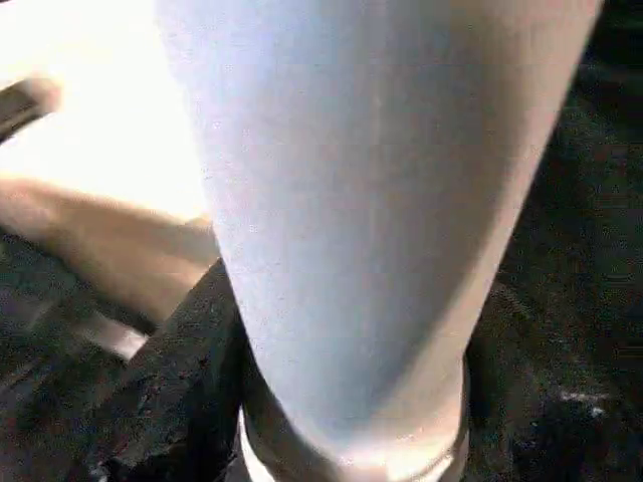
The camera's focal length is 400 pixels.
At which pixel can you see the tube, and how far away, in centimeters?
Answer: (x=372, y=200), 4.8 centimeters
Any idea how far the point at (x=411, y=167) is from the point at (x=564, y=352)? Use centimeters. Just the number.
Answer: 4.6
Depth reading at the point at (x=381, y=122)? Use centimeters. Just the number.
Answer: 4.3
